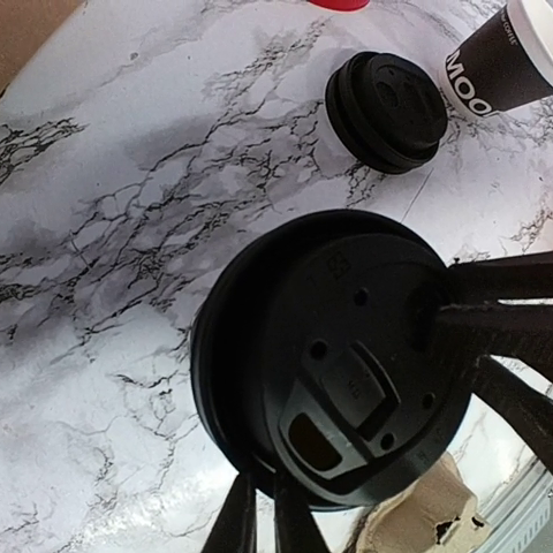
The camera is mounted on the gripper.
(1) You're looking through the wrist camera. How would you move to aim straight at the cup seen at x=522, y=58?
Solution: 0.181 m right; 0.148 m up
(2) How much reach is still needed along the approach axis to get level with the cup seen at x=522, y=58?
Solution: 0.185 m
